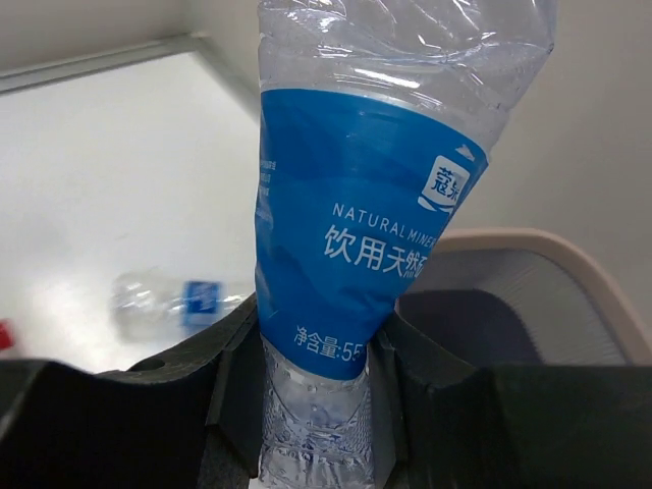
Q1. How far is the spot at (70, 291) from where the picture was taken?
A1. Approx. 19.5 inches

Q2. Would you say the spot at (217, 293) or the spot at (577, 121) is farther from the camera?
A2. The spot at (217, 293)

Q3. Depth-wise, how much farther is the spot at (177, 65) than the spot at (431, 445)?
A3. Approx. 27.8 inches

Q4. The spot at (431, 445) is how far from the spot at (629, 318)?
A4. Approx. 15.4 inches

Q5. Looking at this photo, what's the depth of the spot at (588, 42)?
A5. Approx. 15.3 inches

